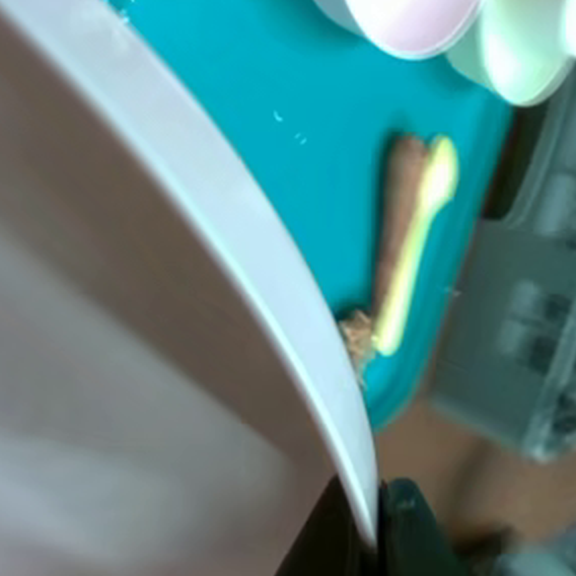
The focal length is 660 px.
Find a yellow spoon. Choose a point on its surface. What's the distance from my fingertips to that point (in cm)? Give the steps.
Where the fingertips would meet: at (366, 504), depth ≈ 9.5 cm
Yellow spoon: at (437, 189), depth ≈ 45.4 cm
Forward = object depth - fingertip depth = 45.4 - 9.5 = 35.9 cm
Right of the fingertips ≈ 4.5 cm
Down from the fingertips ≈ -9.0 cm
Distance = sqrt(forward^2 + right^2 + down^2) = sqrt(35.9^2 + 4.5^2 + (-9.0)^2) = 37.3 cm
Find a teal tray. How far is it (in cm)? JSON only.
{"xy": [311, 98], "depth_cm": 35.8}
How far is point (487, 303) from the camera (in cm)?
52.1
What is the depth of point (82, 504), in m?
0.137
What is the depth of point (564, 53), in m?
0.381
